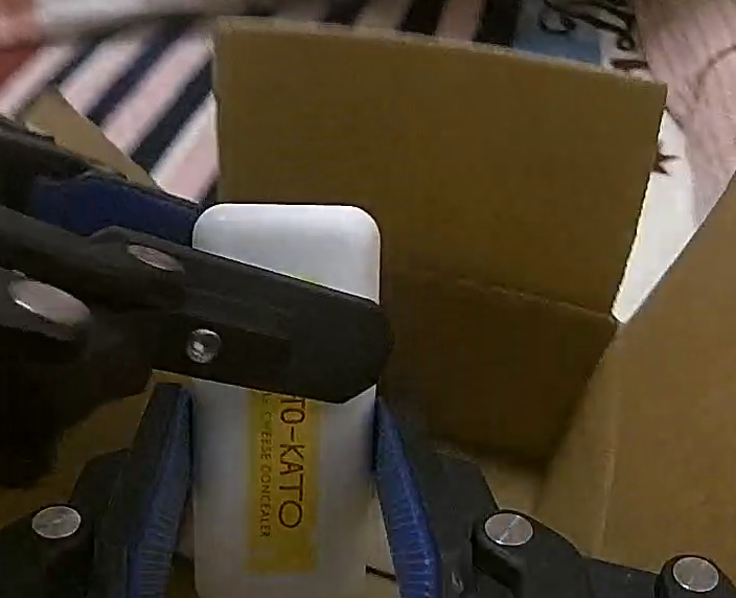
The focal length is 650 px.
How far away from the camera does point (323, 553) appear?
0.114 meters

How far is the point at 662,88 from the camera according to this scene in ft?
0.481

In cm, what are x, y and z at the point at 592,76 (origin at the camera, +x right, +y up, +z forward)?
(5.8, 5.4, 14.9)

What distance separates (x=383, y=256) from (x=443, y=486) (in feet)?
0.368

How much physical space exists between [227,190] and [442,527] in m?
0.145

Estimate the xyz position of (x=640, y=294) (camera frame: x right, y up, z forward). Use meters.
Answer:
(0.141, 0.000, 0.311)

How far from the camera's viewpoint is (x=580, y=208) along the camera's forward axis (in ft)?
0.551

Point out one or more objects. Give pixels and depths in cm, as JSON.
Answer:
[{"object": "open cardboard box", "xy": [432, 157], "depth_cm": 17.6}]

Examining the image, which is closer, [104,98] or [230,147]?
[230,147]

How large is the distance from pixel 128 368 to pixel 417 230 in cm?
13.5

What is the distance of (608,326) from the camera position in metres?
0.184

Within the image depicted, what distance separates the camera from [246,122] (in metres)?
0.186

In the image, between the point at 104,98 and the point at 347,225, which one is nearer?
the point at 347,225

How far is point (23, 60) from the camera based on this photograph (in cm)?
49.5

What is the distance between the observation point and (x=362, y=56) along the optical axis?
0.544ft

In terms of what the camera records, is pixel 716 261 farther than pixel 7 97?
No

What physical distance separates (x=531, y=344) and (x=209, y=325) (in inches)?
5.68

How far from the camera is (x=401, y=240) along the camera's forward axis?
0.194 metres
